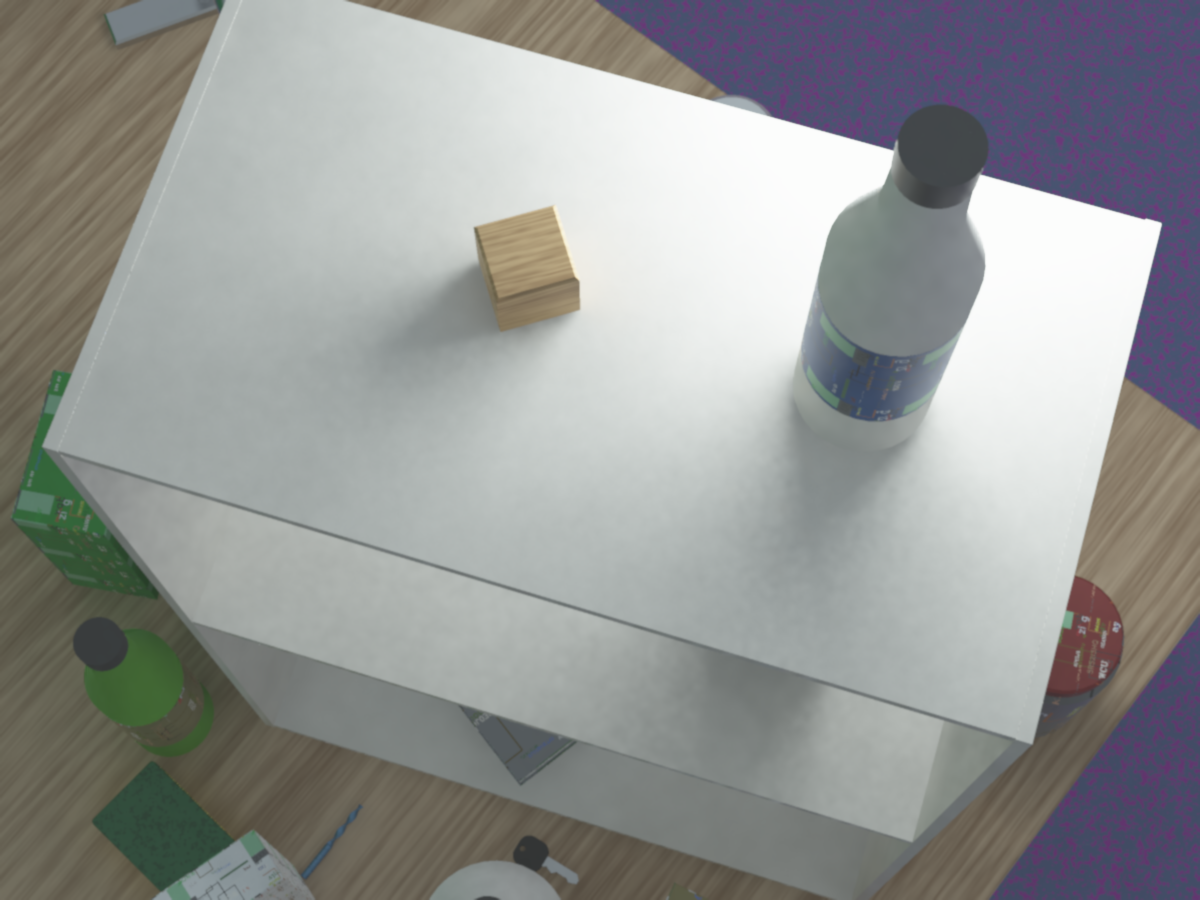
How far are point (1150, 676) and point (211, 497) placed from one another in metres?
0.839

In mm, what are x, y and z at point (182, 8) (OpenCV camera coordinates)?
(-328, -347, 1669)

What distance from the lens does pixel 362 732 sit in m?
1.494

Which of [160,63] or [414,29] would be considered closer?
[414,29]

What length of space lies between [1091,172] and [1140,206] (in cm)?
6.8

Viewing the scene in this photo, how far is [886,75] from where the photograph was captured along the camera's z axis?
97.85 inches

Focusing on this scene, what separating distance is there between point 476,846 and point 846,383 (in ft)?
2.394

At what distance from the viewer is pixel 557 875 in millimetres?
1469

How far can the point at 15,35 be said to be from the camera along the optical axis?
1675mm

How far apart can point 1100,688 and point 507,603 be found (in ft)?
1.388

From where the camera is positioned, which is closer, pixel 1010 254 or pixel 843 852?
pixel 1010 254

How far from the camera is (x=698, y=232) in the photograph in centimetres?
93.8

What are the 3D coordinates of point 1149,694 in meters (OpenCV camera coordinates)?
(0.584, 0.260, 2.255)

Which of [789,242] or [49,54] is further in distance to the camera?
[49,54]

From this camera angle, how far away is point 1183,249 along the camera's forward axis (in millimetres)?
2415

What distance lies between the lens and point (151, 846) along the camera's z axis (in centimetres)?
144.3

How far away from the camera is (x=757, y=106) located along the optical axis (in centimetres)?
151.8

